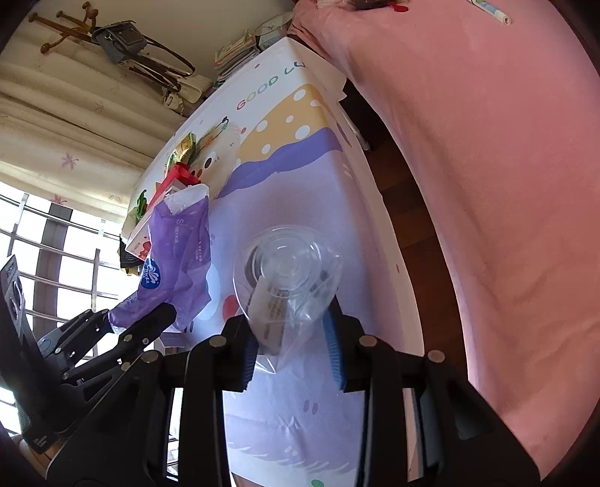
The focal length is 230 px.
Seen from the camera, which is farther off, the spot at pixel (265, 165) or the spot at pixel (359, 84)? spot at pixel (359, 84)
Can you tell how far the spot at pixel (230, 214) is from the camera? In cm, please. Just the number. 25.5
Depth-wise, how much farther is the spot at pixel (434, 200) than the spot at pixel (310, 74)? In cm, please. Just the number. 5.4
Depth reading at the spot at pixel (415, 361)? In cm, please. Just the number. 6.9
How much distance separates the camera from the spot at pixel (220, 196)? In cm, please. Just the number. 27.6
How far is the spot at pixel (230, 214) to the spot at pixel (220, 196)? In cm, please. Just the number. 3.8
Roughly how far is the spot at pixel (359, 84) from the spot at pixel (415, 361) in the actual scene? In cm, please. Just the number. 60.1
